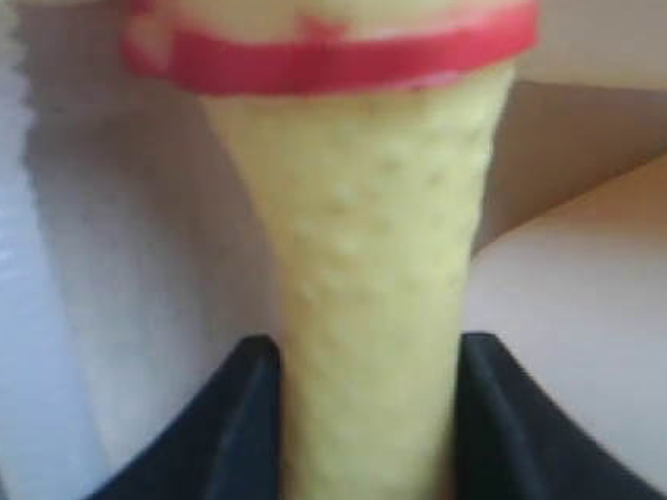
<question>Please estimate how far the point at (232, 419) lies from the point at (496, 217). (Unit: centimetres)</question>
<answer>10.5 cm</answer>
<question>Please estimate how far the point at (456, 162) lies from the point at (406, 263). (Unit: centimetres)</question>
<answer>1.2 cm</answer>
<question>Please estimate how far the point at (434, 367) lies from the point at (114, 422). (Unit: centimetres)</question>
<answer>6.1 cm</answer>
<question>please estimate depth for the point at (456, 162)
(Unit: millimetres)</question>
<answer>81 mm</answer>
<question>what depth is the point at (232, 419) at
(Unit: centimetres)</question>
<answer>9.2 cm</answer>
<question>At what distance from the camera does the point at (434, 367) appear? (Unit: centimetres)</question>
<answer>9.5 cm</answer>
